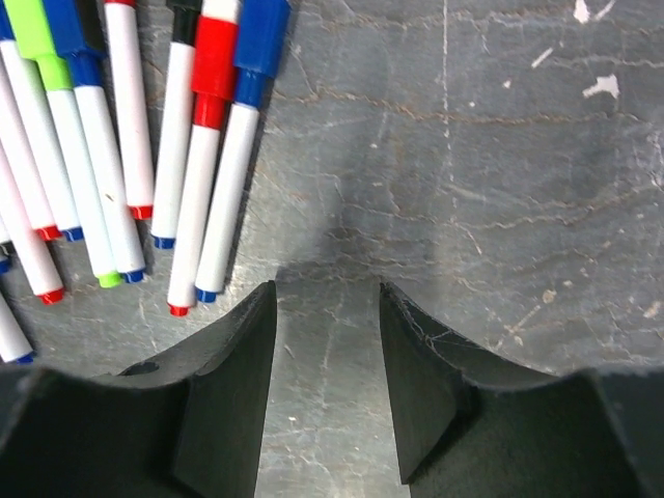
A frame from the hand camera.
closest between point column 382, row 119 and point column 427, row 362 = point column 427, row 362
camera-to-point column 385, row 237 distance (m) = 0.149
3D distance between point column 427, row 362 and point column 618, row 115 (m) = 0.115
